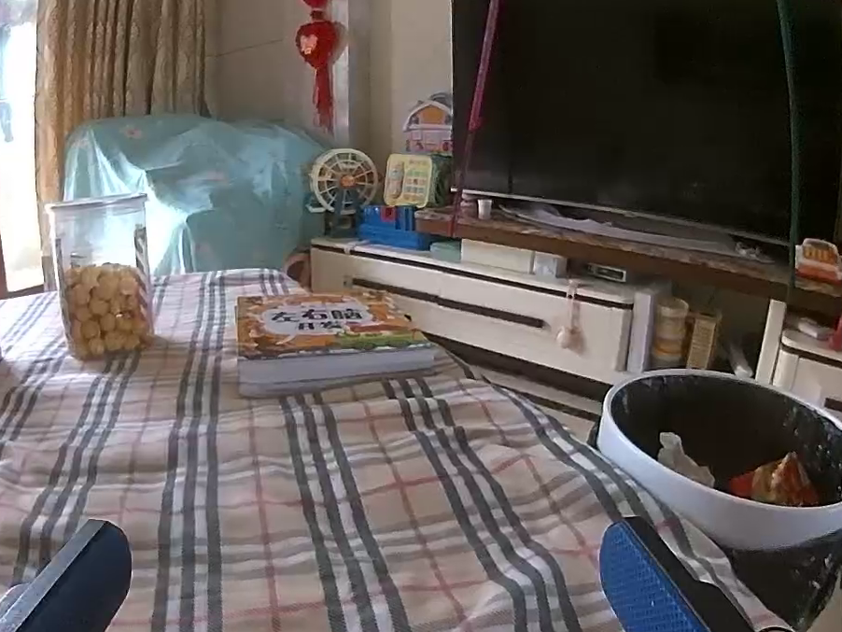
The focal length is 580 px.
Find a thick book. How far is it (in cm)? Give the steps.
Pixel: (306, 340)
Edges: (238, 346), (424, 336)
Size in the image = sqrt((424 - 238)^2 + (346 - 336)^2) = 186 px
Real size: about 15.5 cm
Distance = focal length * real size / size in the image = 580 * 15.5 / 186 = 48.3 cm
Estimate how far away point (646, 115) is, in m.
1.303
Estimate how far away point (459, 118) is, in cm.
167.0
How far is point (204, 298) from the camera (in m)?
0.677
